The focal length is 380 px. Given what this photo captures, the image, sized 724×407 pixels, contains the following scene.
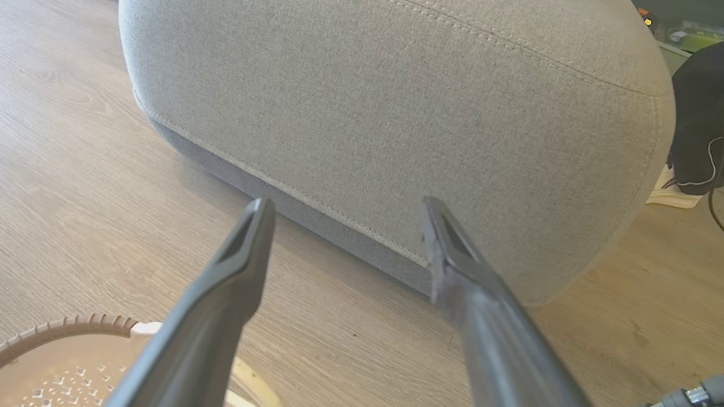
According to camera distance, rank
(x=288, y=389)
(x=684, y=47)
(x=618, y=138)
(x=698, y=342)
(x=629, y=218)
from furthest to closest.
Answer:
(x=684, y=47), (x=698, y=342), (x=288, y=389), (x=629, y=218), (x=618, y=138)

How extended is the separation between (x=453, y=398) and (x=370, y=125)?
311 millimetres

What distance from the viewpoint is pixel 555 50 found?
0.265 metres

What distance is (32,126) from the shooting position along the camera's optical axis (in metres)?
0.551

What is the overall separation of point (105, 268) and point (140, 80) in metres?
0.222

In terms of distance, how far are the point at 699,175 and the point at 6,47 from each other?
1378 mm

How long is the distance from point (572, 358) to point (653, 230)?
16.65 inches

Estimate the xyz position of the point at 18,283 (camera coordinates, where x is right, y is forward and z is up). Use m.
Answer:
(-0.364, 0.393, -0.087)

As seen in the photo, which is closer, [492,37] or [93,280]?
[492,37]

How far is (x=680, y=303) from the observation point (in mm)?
614

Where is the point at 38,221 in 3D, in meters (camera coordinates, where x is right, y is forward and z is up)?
(-0.393, 0.447, -0.023)

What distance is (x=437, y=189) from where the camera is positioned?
1.077 feet

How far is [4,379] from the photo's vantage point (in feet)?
0.739

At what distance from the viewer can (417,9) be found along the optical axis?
278mm

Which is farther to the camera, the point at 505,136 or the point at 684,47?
the point at 684,47

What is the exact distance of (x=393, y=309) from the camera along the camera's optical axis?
0.484 m

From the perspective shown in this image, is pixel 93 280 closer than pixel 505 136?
No

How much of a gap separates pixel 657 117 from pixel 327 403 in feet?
1.260

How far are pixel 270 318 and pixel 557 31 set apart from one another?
1.304ft

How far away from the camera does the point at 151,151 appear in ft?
1.881

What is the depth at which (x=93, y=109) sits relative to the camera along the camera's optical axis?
60.6 centimetres

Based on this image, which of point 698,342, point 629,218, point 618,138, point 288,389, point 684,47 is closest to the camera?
point 618,138

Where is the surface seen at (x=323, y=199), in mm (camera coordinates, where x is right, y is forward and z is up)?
(-41, 401, 4)
